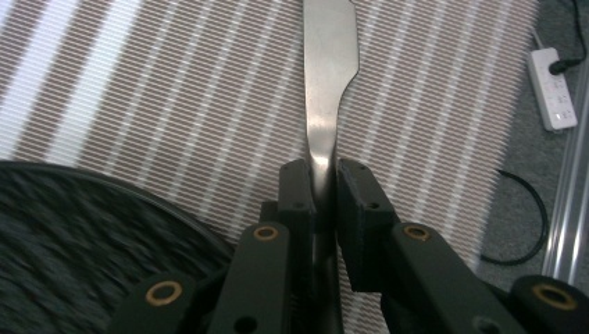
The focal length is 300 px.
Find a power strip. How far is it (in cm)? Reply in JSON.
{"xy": [557, 112], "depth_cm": 83.8}
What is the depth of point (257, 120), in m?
0.12
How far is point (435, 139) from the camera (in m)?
0.12
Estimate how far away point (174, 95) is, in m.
0.11
